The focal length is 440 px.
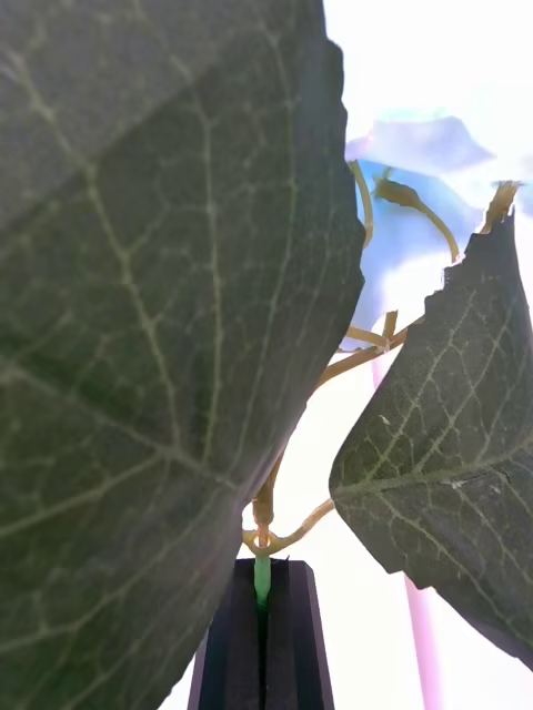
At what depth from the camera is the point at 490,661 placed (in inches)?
9.57

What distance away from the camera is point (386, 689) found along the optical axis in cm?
25.0

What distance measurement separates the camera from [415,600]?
0.824 ft

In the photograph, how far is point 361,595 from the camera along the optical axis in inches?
10.05

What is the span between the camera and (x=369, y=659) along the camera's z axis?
25.3 cm

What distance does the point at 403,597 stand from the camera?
0.826 ft
